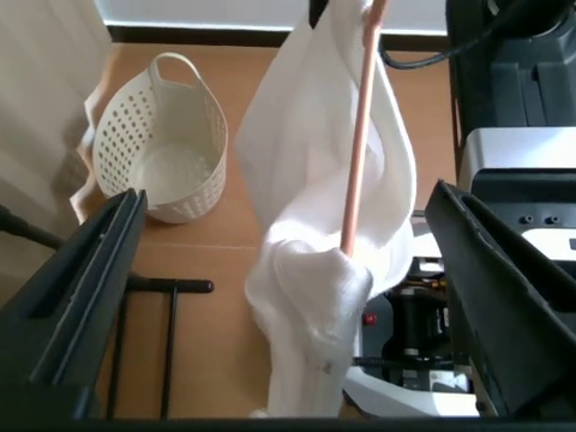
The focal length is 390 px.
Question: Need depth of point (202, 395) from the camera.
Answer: Roughly 1146 millimetres.

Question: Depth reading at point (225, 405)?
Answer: Roughly 1142 millimetres.

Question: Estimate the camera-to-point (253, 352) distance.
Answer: Roughly 1185 millimetres.

